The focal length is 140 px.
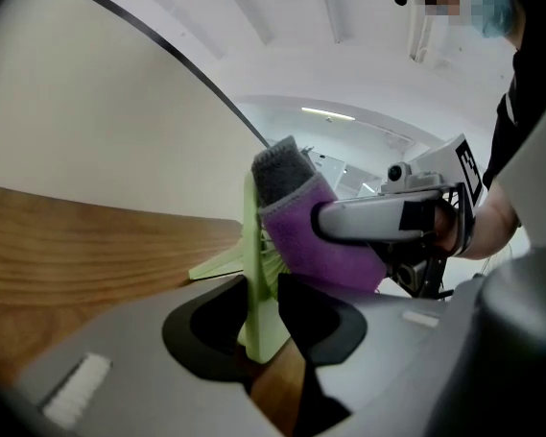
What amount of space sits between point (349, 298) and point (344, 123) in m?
3.933

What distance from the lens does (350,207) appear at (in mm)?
81

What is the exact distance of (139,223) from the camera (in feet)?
0.556

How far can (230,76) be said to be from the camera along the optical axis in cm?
198.0

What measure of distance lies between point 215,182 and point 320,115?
152.35 inches

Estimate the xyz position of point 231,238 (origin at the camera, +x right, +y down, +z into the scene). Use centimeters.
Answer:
(-9.2, 4.6, 31.6)

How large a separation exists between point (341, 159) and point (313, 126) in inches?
43.91

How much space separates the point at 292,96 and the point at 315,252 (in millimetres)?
2159

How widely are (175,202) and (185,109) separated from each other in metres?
0.175

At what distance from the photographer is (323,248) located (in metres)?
0.094

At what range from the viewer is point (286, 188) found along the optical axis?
82mm

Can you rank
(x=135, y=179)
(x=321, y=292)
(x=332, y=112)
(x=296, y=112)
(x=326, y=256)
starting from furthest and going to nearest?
(x=296, y=112) → (x=332, y=112) → (x=135, y=179) → (x=326, y=256) → (x=321, y=292)

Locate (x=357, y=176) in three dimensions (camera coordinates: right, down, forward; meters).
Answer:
(2.062, -0.994, 3.168)

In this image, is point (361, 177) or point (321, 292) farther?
point (361, 177)

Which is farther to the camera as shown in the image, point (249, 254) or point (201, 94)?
point (201, 94)

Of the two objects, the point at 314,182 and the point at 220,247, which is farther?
the point at 220,247

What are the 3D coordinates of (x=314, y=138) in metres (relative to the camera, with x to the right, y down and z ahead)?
(1.046, -1.960, 3.223)

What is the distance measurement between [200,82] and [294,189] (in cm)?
27.0

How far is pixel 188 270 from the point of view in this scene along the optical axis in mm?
162

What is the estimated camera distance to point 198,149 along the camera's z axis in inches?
9.48

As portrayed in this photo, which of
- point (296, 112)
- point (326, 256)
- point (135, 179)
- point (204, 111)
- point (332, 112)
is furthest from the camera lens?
point (296, 112)

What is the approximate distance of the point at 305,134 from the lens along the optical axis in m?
3.301

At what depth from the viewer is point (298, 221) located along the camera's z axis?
0.089 metres
